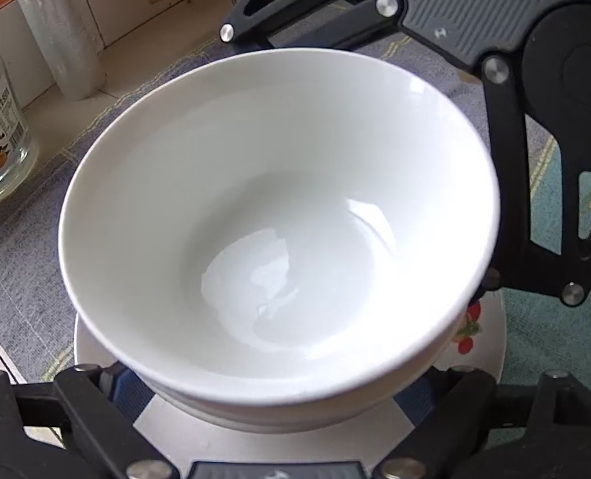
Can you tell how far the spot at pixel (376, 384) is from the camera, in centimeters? 7.9cm
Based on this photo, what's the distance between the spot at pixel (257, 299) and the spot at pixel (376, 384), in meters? 0.062m
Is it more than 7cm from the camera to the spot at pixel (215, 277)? yes
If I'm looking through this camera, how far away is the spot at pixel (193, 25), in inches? 16.2in
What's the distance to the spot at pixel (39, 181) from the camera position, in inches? 11.5in
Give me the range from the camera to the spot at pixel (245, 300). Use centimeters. 13.4cm
